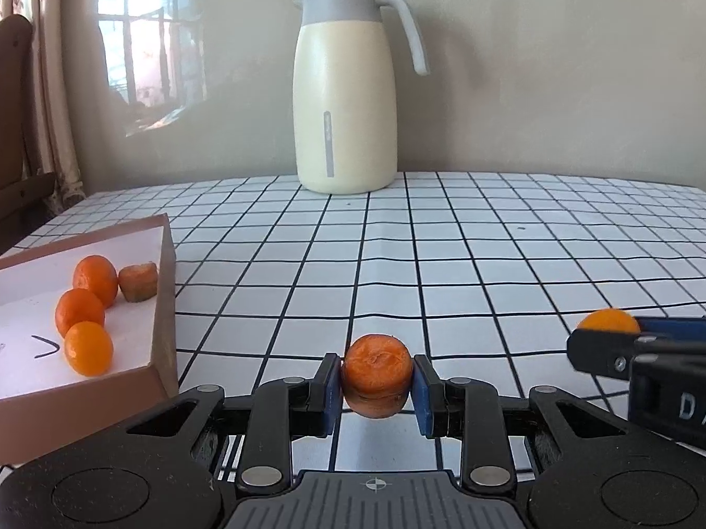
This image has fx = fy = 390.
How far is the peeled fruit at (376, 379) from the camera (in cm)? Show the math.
Real size ≈ 3.1 cm
Edges: (376, 334), (376, 417)
Size in pixels = 417 - 334 = 83 px
Depth = focal length × real size / size in pixels = 390 × 3.1 / 83 = 14.6 cm
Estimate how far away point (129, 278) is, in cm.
25.5
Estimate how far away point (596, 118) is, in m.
0.531
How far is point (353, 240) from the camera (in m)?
0.357
